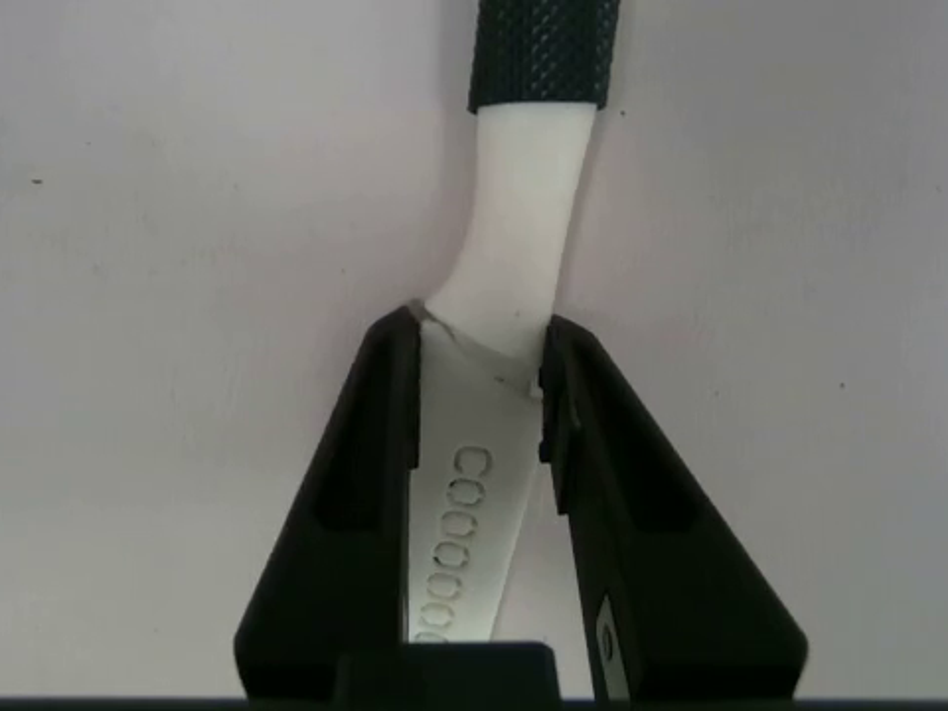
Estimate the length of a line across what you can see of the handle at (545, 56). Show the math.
Physical size ≈ 2.1 cm
Endpoints: (474, 56), (611, 56)
Apparent size = 611 - 474 = 137 px
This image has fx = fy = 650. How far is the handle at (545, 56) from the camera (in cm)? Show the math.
Distance from the camera = focal length * physical size / apparent size = 650 * 2.1 / 137 = 10.0 cm
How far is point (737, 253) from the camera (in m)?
0.118
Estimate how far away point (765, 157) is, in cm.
11.2
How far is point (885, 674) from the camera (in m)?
0.157
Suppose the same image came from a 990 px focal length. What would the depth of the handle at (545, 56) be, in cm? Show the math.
Distance from the camera = focal length * physical size / apparent size = 990 * 2.1 / 137 = 15.2 cm
